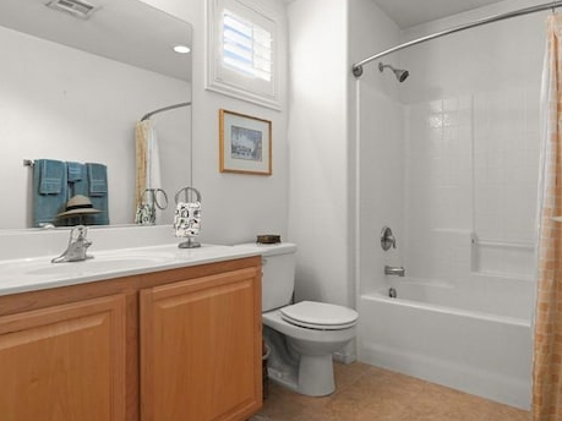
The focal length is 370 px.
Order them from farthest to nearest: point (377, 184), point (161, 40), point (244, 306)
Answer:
point (377, 184), point (161, 40), point (244, 306)

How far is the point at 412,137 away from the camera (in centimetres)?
318

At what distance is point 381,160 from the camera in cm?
285

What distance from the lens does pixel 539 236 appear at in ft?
5.55

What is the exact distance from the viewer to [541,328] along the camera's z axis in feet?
5.38

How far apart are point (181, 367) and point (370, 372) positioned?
138 cm

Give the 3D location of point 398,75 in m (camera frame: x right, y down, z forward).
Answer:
(0.89, -1.02, 2.74)

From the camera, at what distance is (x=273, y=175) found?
8.75 feet

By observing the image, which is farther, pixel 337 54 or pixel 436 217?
pixel 436 217

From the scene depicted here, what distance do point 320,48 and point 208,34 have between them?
813mm

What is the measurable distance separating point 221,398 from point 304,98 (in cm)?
199

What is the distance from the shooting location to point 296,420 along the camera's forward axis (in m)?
1.85

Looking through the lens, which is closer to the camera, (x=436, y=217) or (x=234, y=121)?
(x=234, y=121)

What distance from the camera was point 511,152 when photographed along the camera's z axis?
271 centimetres

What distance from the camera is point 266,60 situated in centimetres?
258

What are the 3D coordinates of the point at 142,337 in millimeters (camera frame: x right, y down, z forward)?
(-471, 433, 1296)

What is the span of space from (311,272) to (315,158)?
815 mm

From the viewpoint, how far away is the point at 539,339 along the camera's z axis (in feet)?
5.40

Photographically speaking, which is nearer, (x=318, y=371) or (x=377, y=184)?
(x=318, y=371)

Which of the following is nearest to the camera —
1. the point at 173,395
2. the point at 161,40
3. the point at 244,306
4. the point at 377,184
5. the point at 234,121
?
the point at 173,395

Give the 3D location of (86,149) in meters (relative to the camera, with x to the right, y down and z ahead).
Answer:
(-0.88, -0.28, 1.71)

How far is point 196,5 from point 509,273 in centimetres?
281

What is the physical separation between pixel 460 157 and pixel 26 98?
112 inches
